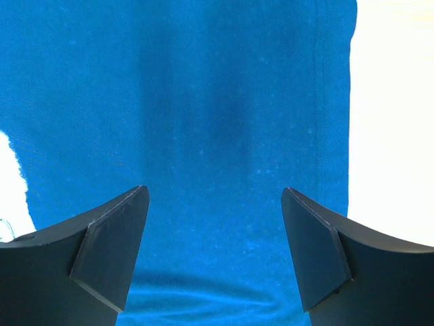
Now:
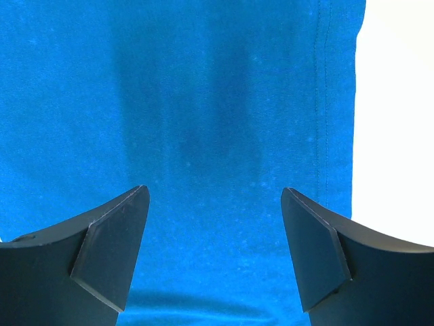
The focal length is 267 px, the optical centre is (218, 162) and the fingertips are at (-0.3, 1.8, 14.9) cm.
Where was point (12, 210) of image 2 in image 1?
[43, 191]
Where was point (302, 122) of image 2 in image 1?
[302, 116]
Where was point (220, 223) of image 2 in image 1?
[228, 207]
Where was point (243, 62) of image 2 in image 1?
[252, 62]
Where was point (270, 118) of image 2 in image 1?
[274, 111]
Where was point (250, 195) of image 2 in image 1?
[256, 181]
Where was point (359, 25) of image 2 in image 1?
[352, 31]
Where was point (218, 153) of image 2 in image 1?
[228, 142]
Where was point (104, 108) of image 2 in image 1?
[129, 100]
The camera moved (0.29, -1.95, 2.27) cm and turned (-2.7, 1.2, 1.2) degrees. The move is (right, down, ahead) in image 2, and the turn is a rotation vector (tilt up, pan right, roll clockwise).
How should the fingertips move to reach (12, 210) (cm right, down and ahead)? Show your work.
Match in image 1: (43, 191)
Lens distortion: small
Without the rotation = (43, 191) rotated by (2.7, -1.2, -1.2) degrees = (36, 182)
Parallax in y = 182 - 210 = -28 px
Pixels from centre = 182 - 162 = 20 px
Depth = (focal length · move down - pixels from centre · move ahead) / parallax = (267 · (-1.95) - 20 · 2.27) / (-28) = (-520.65 - 45.4) / (-28) = -566.05 / (-28) = 20.2 cm
Right of the camera ≈ -15.8 cm
Down from the camera ≈ 3.7 cm
From the fingertips = (right, down, depth) - fingertips = (-15.8, 3.7, 20.2) - (-0.3, 1.8, 14.9) = (-15.5, 1.9, 5.3) cm
If I closed now, would that point be between the fingertips? no
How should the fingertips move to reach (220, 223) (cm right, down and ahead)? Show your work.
Match in image 1: (228, 207)
Lens distortion: small
Without the rotation = (228, 207) rotated by (2.7, -1.2, -1.2) degrees = (223, 194)
Parallax in y = 194 - 223 = -29 px
Pixels from centre = 194 - 162 = 32 px
Depth = (focal length · move down - pixels from centre · move ahead) / parallax = (267 · (-1.95) - 32 · 2.27) / (-29) = (-520.65 - 72.64) / (-29) = -593.29 / (-29) = 20.5 cm
Right of the camera = (x - centre x) · depth / focal length = (220 - 218) · 20.5 / 267 = 0.2 cm
Down from the camera = (y - centre y) · depth / focal length = (223 - 162) · 20.5 / 267 = 4.7 cm
From the fingertips = (right, down, depth) - fingertips = (0.2, 4.7, 20.5) - (-0.3, 1.8, 14.9) = (0.5, 2.9, 5.6) cm
If I closed now, would that point be between the fingertips? no
